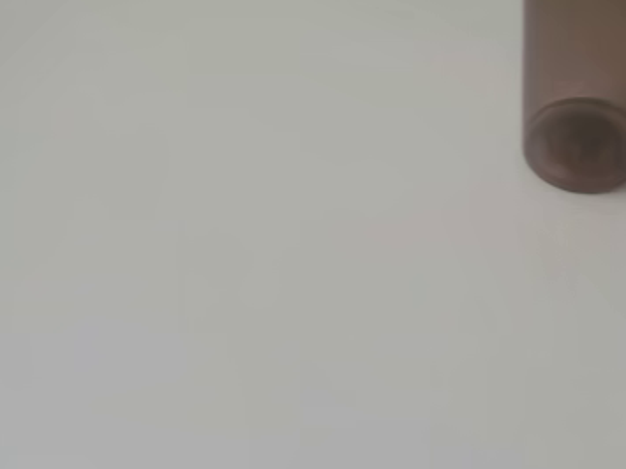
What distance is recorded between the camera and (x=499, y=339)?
387mm

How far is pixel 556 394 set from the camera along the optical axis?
367mm

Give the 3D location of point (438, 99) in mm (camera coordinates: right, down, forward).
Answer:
(56, -61, 485)

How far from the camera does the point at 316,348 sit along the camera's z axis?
1.295 ft

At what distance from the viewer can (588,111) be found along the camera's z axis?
16.40 inches

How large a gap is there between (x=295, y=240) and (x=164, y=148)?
0.084m

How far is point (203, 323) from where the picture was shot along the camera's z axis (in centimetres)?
40.9

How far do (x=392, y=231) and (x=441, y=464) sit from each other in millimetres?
110

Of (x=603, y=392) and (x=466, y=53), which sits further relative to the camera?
(x=466, y=53)

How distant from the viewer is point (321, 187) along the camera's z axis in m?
0.452

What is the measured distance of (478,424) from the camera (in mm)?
363

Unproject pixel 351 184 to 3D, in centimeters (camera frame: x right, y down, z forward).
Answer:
(1.6, -2.1, 45.2)

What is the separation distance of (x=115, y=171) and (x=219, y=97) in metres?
0.062

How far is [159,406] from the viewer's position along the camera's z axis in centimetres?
38.5

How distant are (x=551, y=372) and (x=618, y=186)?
4.07 inches

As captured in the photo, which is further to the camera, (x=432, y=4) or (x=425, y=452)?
(x=432, y=4)

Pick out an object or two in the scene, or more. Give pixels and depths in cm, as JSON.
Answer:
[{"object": "bottle", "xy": [598, 41], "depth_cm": 39.7}]
